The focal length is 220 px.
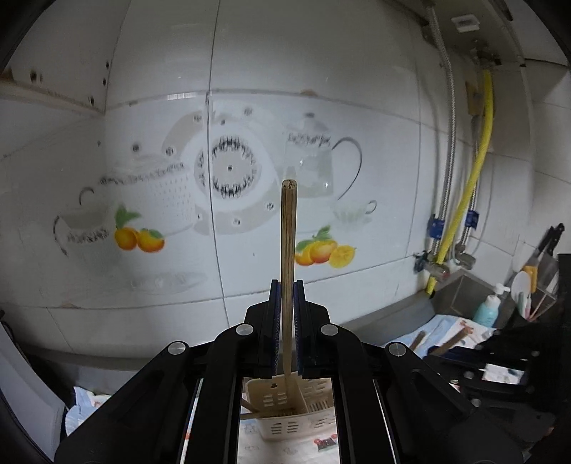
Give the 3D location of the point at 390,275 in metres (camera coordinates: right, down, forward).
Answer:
(0.196, 0.085, 0.382)

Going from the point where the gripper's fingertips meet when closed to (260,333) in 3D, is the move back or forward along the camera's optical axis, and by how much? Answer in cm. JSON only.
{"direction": "back", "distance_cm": 5.0}

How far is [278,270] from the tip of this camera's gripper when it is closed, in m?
0.161

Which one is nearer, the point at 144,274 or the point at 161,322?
the point at 144,274

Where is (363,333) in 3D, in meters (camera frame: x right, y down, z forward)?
(0.146, 0.198, 0.374)

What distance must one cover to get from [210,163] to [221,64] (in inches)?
4.57

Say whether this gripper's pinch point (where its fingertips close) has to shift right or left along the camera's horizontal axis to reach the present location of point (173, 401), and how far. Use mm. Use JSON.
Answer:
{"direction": "left", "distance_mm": 34}

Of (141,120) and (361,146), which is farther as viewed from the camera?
(361,146)

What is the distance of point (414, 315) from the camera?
432 millimetres

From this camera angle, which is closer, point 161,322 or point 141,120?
point 141,120

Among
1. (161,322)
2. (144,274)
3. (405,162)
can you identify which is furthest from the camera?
(405,162)

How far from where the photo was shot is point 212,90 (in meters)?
0.191

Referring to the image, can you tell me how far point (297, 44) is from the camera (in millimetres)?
198

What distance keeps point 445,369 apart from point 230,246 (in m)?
0.257

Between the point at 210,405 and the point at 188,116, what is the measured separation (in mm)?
240

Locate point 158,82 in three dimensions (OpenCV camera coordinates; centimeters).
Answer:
(-13.9, -15.9, 16.5)

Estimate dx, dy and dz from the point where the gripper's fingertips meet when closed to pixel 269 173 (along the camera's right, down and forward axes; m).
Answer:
(-0.020, -0.100, 0.114)

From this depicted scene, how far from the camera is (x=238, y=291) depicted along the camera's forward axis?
0.280 m

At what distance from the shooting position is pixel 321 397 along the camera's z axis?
0.896ft

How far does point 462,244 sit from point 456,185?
140 mm

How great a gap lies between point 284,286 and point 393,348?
0.067 metres

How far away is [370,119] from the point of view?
0.264 metres

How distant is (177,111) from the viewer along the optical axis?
0.186 metres

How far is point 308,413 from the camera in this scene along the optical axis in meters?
0.188

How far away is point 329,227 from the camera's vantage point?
0.296 metres

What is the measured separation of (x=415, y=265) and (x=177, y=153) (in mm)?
460

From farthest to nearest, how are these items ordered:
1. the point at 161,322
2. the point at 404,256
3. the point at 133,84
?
the point at 404,256 → the point at 161,322 → the point at 133,84
